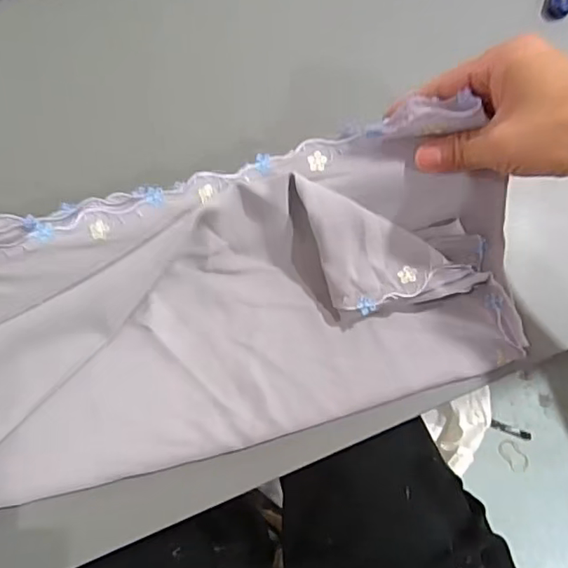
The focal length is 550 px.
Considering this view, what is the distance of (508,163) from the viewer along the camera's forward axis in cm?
31.8

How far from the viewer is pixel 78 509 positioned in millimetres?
373

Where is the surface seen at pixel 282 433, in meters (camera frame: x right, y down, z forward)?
(-0.001, 0.107, 0.382)

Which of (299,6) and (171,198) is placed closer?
(171,198)

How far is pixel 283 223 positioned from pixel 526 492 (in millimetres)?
914

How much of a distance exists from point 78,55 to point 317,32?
0.229 meters

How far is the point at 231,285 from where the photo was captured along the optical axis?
1.348 ft

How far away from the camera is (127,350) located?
0.396 metres

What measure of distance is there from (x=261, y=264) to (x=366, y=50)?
0.937 feet

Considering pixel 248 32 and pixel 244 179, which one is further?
pixel 248 32

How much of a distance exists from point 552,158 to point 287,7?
1.126ft

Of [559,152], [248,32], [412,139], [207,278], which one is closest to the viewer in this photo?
[559,152]

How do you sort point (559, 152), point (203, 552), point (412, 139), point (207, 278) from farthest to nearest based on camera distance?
point (203, 552) → point (207, 278) → point (412, 139) → point (559, 152)

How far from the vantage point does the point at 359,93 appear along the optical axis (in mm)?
586

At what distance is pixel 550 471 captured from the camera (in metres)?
1.049

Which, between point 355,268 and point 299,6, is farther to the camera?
point 299,6

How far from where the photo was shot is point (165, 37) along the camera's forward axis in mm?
533

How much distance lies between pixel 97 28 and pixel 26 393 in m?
0.333

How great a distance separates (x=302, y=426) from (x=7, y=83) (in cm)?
39.9

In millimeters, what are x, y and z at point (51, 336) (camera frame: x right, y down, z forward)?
(-166, 38, 381)

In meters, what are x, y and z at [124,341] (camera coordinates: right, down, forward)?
(-0.118, 0.044, 0.397)

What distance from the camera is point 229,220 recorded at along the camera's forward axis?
39.0cm

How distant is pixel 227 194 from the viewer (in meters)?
0.385
